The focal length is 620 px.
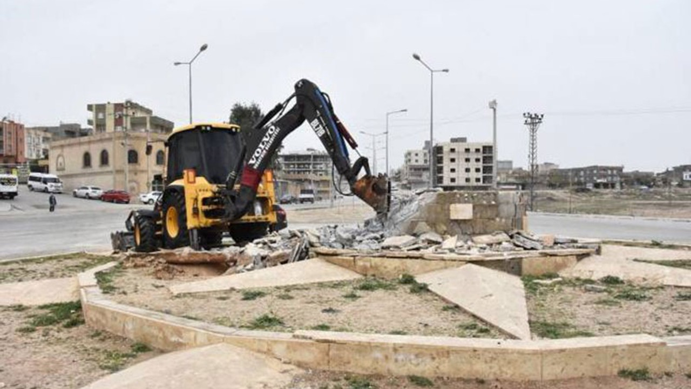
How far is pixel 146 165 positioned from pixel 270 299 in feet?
225

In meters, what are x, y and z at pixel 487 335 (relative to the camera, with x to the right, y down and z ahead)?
(1.36, 1.35, 5.97)

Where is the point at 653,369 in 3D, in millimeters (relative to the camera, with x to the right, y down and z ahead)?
(2636, 1500, 5328)

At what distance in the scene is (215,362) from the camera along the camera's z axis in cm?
527

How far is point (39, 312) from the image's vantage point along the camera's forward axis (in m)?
8.24

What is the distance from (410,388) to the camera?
500 cm

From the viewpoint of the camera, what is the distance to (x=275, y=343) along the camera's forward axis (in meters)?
5.57

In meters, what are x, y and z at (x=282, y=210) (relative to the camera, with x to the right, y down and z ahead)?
(-1.54, 0.40, 15.11)

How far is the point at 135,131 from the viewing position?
246 feet

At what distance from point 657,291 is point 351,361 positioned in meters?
5.49

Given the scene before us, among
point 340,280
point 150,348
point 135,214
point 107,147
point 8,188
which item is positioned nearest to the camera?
point 150,348

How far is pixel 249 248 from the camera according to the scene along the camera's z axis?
448 inches

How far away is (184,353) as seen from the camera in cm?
559

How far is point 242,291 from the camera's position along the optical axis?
8.73 meters

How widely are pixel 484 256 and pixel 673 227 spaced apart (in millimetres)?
21145

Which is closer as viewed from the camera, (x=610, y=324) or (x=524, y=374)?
(x=524, y=374)

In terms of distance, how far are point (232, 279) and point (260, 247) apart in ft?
7.47

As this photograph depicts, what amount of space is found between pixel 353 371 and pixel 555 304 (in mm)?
3560

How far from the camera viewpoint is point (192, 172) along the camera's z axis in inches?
512

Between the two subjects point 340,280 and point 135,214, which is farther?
point 135,214

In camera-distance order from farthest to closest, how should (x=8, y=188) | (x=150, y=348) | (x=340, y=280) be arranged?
(x=8, y=188) → (x=340, y=280) → (x=150, y=348)

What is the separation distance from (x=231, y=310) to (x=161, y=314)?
85cm

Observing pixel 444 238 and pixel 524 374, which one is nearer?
pixel 524 374
